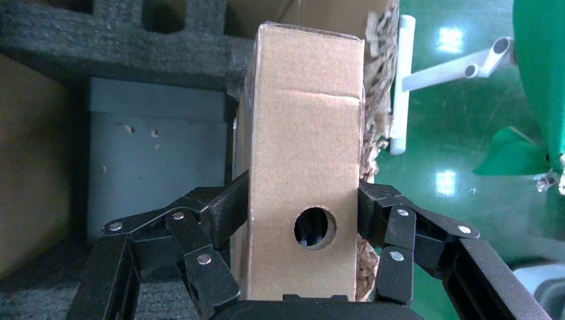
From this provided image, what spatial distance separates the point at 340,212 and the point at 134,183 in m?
0.330

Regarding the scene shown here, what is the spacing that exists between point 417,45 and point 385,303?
1.469 metres

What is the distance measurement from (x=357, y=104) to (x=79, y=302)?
0.124 meters

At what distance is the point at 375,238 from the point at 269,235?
0.046 metres

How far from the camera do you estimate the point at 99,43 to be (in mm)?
269

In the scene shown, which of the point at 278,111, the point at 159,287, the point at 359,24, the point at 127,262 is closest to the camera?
the point at 127,262

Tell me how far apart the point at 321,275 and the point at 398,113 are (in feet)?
4.443

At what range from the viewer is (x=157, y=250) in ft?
0.327

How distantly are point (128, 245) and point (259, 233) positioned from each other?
0.053m

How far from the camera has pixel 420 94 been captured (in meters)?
1.381

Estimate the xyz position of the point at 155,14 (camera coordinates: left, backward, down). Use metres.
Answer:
(0.146, -0.335, -0.168)

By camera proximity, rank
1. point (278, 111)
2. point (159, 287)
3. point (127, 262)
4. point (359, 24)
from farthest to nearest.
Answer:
1. point (159, 287)
2. point (359, 24)
3. point (278, 111)
4. point (127, 262)

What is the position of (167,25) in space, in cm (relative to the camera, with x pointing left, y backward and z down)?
(13.7, -34.8, -16.2)

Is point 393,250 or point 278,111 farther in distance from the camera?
point 278,111

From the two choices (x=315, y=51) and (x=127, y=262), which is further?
(x=315, y=51)

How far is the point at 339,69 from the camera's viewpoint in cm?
13.5

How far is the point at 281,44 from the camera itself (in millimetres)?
130

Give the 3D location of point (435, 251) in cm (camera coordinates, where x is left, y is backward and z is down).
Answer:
(-5.6, -10.4, 3.3)

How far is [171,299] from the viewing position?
11.83 inches

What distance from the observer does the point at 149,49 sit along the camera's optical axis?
0.282 meters

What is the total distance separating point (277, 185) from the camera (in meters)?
0.130

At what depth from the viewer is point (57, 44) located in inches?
10.26

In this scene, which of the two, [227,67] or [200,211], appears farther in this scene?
[227,67]
